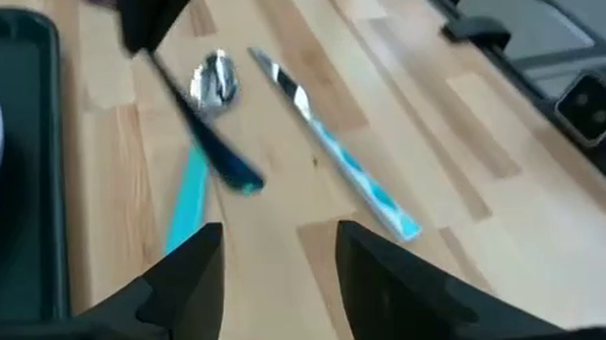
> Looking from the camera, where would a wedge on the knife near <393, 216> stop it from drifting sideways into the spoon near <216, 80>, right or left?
left
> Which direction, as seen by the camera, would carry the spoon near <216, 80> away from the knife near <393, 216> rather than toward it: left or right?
left
